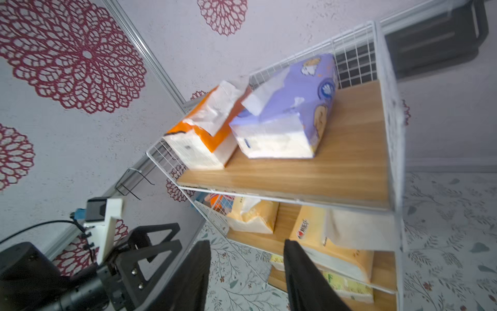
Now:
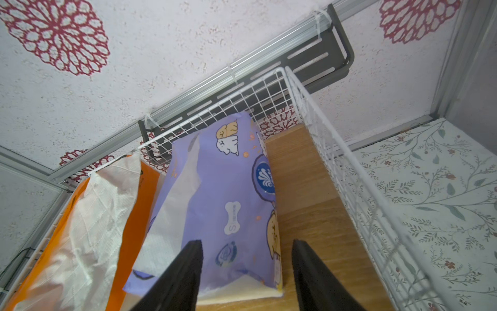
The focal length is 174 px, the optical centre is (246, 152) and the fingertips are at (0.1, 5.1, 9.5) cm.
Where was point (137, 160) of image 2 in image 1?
[247, 79]
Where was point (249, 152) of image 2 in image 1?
[322, 74]
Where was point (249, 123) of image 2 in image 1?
[329, 60]
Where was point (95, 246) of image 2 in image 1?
[220, 106]
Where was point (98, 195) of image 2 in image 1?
[224, 89]
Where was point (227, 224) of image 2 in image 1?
[293, 103]
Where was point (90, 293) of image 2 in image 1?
[216, 118]
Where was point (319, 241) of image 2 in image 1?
[353, 140]
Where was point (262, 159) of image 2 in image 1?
[330, 80]
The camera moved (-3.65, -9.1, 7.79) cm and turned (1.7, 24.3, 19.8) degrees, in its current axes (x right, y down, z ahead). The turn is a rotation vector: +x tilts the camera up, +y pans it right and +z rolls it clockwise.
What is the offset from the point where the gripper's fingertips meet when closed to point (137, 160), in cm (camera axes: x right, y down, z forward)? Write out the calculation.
In image 1: (247, 79)
Lens distortion: small, but non-square pixels can throw off triangulation
Depth ≈ 19.8 cm
Right of the camera = (x - centre x) · depth / focal length = (137 - 246) · 19.8 / 174 = -12.4 cm
Down from the camera = (y - centre y) · depth / focal length = (160 - 152) · 19.8 / 174 = 0.9 cm
From the fingertips = (right, down, depth) - fingertips = (-12.4, 0.9, 19.8) - (0.1, 5.1, 9.5) = (-12.5, -4.2, 10.3) cm
Would closing now pinch that exact spot? no
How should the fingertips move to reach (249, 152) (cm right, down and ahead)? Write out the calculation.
In image 1: (322, 74)
Lens distortion: small, but non-square pixels can throw off triangulation
Depth ≈ 14.8 cm
Right of the camera = (x - centre x) · depth / focal length = (249 - 246) · 14.8 / 174 = 0.3 cm
Down from the camera = (y - centre y) · depth / focal length = (152 - 152) · 14.8 / 174 = 0.0 cm
From the fingertips = (right, down, depth) - fingertips = (0.3, 0.0, 14.8) - (0.1, 5.1, 9.5) = (0.2, -5.1, 5.3) cm
Would closing now pinch that exact spot? no
